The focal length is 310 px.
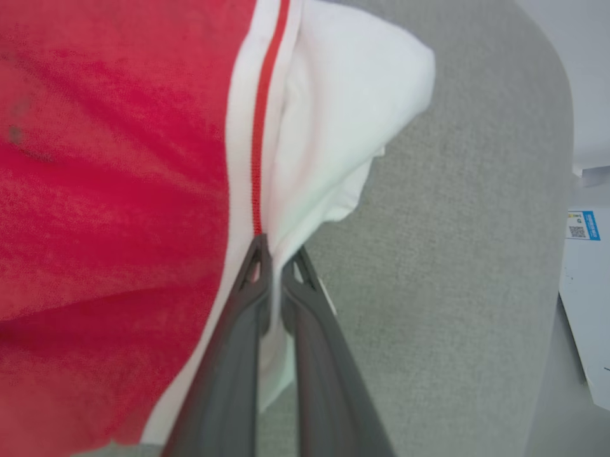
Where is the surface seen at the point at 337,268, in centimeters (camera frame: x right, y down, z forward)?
(1.5, 1.8, 14.3)

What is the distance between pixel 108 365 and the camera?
9.9 cm

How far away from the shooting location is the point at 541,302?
227mm

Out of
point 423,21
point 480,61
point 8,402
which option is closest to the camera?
point 8,402

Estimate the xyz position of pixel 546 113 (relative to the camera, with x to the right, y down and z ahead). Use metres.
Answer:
(0.174, -0.083, 0.235)

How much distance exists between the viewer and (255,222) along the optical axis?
0.114m

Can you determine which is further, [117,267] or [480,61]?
[480,61]

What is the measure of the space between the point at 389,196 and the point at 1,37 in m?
0.162

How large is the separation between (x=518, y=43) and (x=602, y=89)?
0.432 meters

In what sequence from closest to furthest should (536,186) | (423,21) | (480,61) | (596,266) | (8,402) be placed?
1. (8,402)
2. (423,21)
3. (480,61)
4. (536,186)
5. (596,266)

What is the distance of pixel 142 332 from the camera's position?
0.105 meters

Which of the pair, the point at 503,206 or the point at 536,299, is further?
the point at 536,299

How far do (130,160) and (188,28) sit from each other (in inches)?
2.16

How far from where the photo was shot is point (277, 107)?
4.54 inches

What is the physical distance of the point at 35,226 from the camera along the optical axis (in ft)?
0.288

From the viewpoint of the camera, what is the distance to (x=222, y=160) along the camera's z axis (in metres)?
0.115

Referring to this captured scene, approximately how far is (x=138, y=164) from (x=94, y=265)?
3.8 cm

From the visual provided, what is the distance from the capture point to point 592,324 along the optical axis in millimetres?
781

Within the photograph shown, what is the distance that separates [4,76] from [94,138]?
0.103 feet

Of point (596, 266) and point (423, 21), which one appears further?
point (596, 266)

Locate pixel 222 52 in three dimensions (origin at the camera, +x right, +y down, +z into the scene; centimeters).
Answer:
(-3.1, -6.7, 11.4)

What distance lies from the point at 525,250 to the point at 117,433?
9.66 inches

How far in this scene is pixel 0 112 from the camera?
83mm
